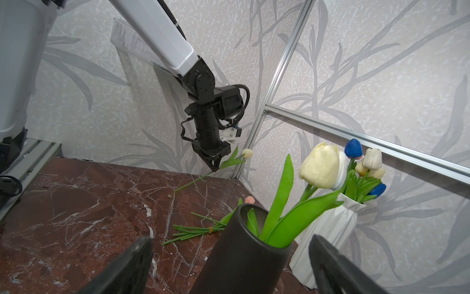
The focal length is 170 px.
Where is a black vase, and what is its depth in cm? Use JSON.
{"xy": [243, 266], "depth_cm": 16.8}
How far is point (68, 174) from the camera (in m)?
0.44
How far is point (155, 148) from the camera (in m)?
0.69
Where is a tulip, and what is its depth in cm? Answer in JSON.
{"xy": [372, 158], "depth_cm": 35.2}
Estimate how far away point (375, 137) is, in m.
0.50
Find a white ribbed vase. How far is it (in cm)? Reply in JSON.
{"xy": [335, 224], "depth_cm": 39.1}
